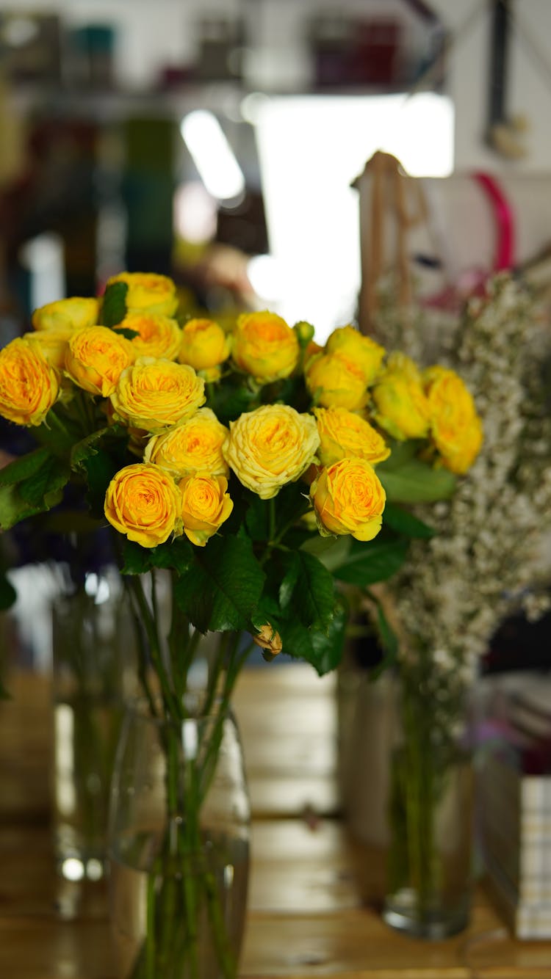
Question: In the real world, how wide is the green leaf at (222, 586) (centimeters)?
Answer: Around 4.7 cm, I'd say.

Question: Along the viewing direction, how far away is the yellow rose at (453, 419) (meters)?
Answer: I'd say 1.041 m.

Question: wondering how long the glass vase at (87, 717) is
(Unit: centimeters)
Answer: I make the glass vase at (87, 717) about 25.0 cm.

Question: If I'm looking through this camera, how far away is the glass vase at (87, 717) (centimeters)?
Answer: Looks like 127.6 cm.

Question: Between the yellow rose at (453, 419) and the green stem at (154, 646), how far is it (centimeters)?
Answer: I'd say 24.8 cm.

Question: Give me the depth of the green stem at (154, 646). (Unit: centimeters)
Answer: About 102.9 cm from the camera.

